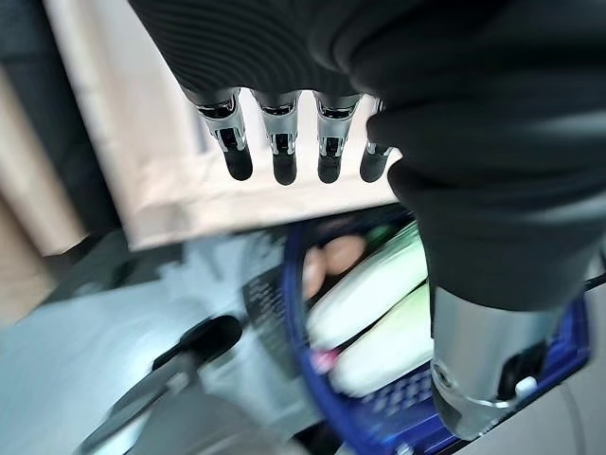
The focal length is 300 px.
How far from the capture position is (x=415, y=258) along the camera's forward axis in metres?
0.454

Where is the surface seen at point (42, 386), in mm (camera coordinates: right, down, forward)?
(-497, 264, 546)

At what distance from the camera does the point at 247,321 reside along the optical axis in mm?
661

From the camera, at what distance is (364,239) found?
1.726ft

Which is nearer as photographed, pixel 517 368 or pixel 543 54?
pixel 543 54

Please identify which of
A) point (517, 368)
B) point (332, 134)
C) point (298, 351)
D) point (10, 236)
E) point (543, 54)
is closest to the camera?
point (543, 54)

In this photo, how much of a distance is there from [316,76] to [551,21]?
0.189ft

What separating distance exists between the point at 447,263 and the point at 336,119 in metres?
0.103

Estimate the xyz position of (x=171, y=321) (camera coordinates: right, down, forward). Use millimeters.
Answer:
(-289, 162, 622)

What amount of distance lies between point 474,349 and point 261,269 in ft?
2.077

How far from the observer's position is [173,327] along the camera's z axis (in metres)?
0.622

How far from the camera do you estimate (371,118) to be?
6.4 cm

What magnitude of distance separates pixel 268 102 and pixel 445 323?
4.47 inches

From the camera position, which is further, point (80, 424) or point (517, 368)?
point (80, 424)

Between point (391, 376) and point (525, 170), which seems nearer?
point (525, 170)

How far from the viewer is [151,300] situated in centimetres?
61.4

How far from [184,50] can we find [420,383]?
469 mm

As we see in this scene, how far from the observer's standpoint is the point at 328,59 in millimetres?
63

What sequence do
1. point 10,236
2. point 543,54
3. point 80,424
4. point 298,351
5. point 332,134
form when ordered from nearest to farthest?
point 543,54 < point 332,134 < point 10,236 < point 298,351 < point 80,424

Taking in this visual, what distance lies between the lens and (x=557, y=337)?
465mm

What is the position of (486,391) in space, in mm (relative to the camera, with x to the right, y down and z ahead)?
(40, 33, 67)

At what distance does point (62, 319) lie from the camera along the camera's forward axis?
569 millimetres

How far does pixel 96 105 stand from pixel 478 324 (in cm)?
24.4
